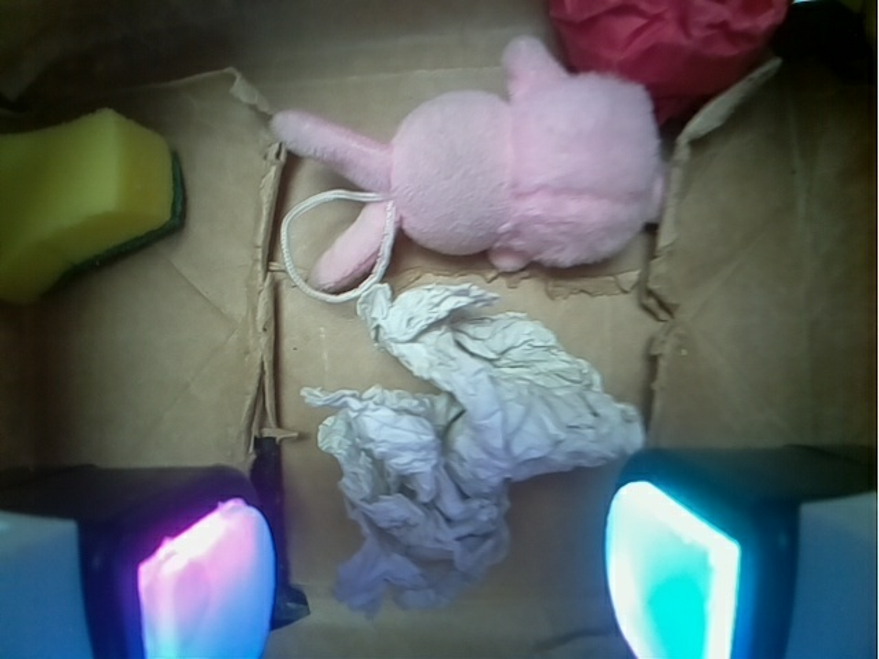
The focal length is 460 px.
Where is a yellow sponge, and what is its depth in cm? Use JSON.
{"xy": [77, 198], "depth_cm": 10.6}
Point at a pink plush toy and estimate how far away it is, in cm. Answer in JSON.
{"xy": [528, 179], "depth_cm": 9.5}
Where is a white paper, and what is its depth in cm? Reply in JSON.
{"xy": [460, 431], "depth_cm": 9.1}
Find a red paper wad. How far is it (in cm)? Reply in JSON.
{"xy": [661, 40], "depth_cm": 8.6}
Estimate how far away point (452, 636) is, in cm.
13.0
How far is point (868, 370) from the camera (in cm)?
11.5
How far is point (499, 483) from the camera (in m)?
0.094
